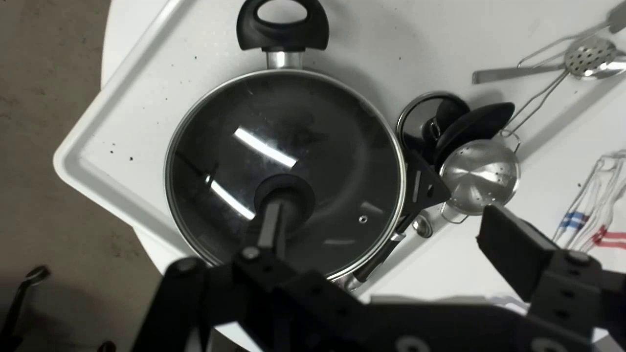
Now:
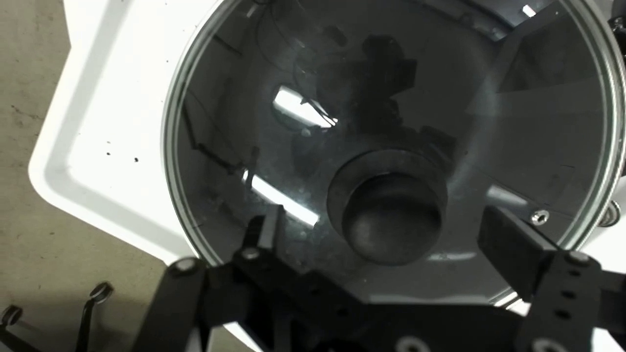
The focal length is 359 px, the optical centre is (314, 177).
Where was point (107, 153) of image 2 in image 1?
[111, 151]
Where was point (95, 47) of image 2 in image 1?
[121, 84]
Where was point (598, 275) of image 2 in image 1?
on the gripper
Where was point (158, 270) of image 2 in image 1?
[101, 259]
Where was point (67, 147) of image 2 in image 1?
[83, 144]
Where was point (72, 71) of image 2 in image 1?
[102, 97]
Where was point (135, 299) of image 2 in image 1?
[72, 285]
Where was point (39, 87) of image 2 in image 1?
[13, 71]
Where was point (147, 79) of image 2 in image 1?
[151, 107]
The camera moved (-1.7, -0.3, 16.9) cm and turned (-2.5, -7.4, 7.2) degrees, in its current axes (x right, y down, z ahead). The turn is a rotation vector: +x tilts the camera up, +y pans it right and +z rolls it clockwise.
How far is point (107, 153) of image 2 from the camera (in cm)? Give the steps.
Same point in image 1: (111, 151)
Lens distortion: small
Without the rotation = (111, 151) rotated by (2.5, 7.4, -7.2) degrees = (165, 159)
Disparity in x = 165 - 107 = 58 px
Pixels from centre = 165 - 314 = -149 px
Depth = (focal length * move right - pixels from centre * move ahead) / disparity = (359 * (-1.7) - (-149) * 16.9) / 58 = (-610.3 - (-2518.1)) / 58 = 1907.8 / 58 = 32.9 cm
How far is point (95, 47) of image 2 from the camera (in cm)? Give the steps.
Same point in image 1: (121, 84)
Lens distortion: small
Without the rotation = (121, 84) rotated by (2.5, 7.4, -7.2) degrees = (165, 94)
Disparity in x = 165 - 95 = 70 px
Pixels from centre = 165 - 314 = -149 px
Depth = (focal length * move right - pixels from centre * move ahead) / disparity = (359 * (-1.7) - (-149) * 16.9) / 70 = (-610.3 - (-2518.1)) / 70 = 1907.8 / 70 = 27.3 cm
